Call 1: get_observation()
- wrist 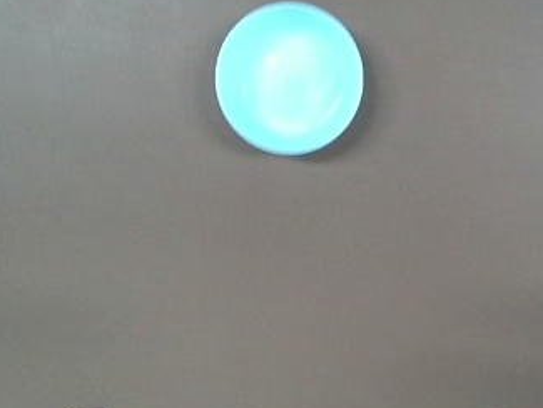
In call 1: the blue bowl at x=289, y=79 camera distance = 549 mm
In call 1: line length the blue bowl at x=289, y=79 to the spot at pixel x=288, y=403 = 289 mm
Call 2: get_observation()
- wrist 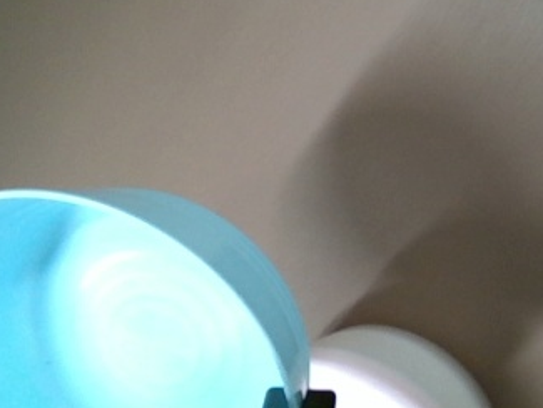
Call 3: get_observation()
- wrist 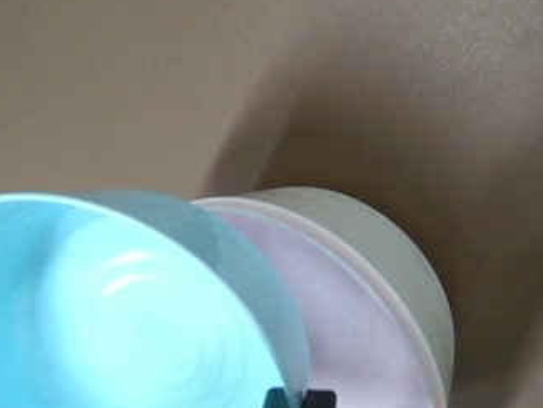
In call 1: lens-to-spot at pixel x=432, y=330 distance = 567 mm
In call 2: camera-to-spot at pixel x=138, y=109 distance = 336 mm
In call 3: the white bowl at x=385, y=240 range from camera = 199 mm
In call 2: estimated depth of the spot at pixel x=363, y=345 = 253 mm
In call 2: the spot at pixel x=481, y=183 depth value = 239 mm
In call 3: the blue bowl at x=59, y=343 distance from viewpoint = 210 mm
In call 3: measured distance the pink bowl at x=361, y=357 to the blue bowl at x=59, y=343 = 96 mm
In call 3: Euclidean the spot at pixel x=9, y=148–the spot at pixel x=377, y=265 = 205 mm
